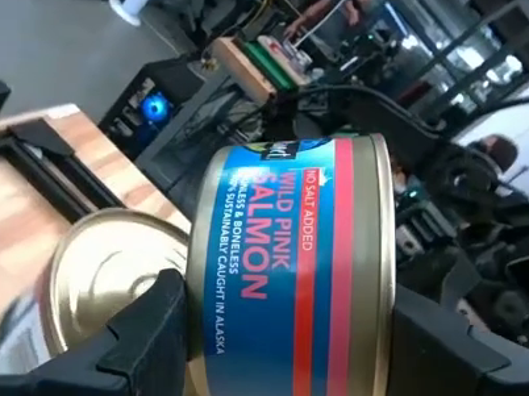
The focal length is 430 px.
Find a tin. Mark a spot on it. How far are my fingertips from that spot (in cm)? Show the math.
Where the fingertips would meet: at (271, 292), depth ≈ 11.0 cm
Tin: at (300, 280), depth ≈ 8.8 cm
Ahead = object depth - fingertip depth = 8.8 - 11.0 = -2.2 cm
Right of the fingertips ≈ 0.4 cm
Down from the fingertips ≈ -0.6 cm
Total distance = sqrt(ahead^2 + right^2 + down^2) = sqrt((-2.2)^2 + 0.4^2 + (-0.6)^2) = 2.3 cm
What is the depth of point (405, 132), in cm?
44.8
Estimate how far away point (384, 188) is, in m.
0.092
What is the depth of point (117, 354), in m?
0.064
